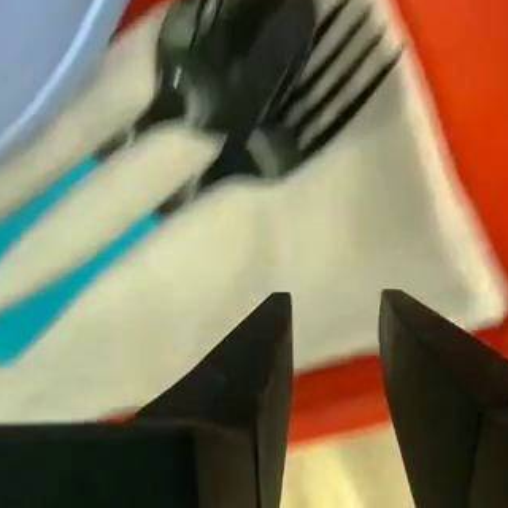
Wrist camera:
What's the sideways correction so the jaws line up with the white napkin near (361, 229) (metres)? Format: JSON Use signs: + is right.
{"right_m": 0.013}
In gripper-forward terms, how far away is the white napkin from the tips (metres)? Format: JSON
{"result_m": 0.049}
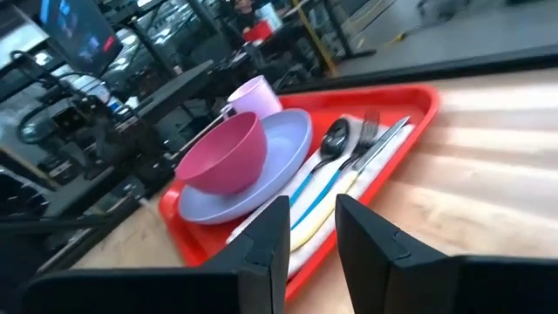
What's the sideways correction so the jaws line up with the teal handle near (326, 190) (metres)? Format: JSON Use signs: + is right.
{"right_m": 0.038}
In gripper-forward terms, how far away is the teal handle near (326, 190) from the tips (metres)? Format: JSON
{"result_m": 0.193}
